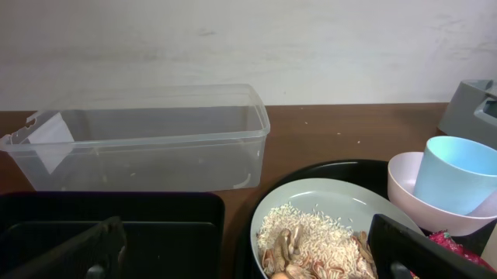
(1) Please report the distance between the fingertips and the light-blue cup. Use metres. Reply in plain English.
Solution: Straight-line range from the fingertips to the light-blue cup: 0.280 m.
(2) From where this photo was taken, how far away is the plate at (x=347, y=201)? Use metres. Answer in a sentence.
Solution: The estimated depth of the plate at (x=347, y=201) from the camera is 0.333 m.
(3) What lateral correction lines the TCP up with the plate at (x=347, y=201)? Use metres. Answer in a sentence.
Solution: To line the gripper up with the plate at (x=347, y=201), it needs to move 0.131 m right.
